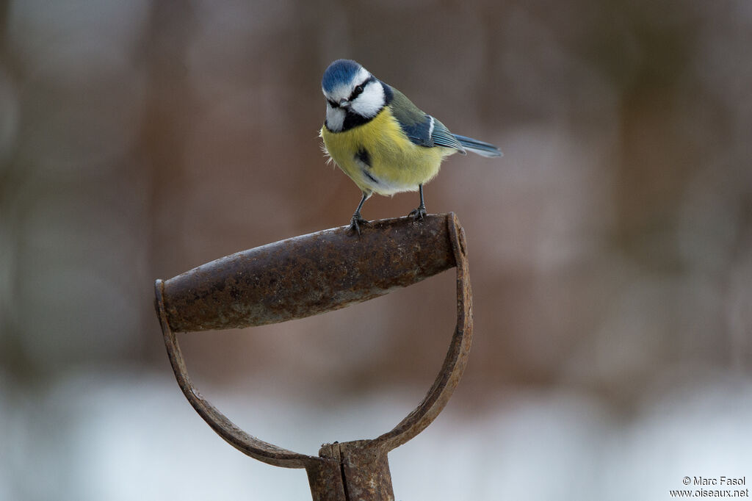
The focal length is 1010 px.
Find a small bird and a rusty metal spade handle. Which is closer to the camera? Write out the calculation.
Small bird: at (384, 136), depth ≈ 42.3 cm
Rusty metal spade handle: at (311, 294), depth ≈ 35.0 cm
Depths: 35.0 < 42.3
Closer to the camera: rusty metal spade handle
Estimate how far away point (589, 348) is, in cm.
63.3
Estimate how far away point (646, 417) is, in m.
0.619
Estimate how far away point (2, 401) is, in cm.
62.2
